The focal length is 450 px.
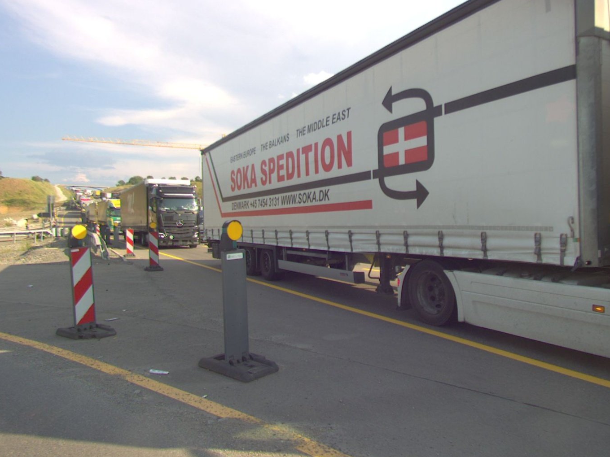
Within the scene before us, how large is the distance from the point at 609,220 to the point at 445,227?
1.80 meters

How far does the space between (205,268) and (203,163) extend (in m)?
3.63

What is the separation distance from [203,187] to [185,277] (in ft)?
13.5

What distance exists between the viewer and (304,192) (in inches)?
357

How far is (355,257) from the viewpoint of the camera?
27.8ft

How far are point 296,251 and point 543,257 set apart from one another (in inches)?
273

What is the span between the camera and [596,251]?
4.49 m

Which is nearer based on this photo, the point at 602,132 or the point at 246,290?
the point at 602,132

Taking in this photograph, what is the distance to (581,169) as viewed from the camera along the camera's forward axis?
4392 mm

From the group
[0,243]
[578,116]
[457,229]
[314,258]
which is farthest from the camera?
[0,243]

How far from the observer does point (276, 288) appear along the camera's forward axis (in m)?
10.4

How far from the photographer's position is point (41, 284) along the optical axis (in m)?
12.5

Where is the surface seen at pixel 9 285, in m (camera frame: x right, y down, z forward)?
(-8.03, 1.51, 12.64)

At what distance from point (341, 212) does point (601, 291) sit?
445 cm

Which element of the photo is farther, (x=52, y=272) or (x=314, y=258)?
(x=52, y=272)

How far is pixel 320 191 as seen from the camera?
8.45m

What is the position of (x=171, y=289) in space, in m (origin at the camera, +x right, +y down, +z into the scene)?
(-3.09, 1.39, 10.59)

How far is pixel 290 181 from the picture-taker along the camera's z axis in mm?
9670

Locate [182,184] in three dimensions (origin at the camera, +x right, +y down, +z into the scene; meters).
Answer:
(-7.66, -2.73, 28.55)

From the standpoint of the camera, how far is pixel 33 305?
924cm

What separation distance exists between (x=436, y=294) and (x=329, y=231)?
265cm

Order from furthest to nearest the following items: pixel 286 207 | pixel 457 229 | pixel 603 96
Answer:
pixel 286 207 > pixel 457 229 > pixel 603 96

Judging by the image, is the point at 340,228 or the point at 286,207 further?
the point at 286,207
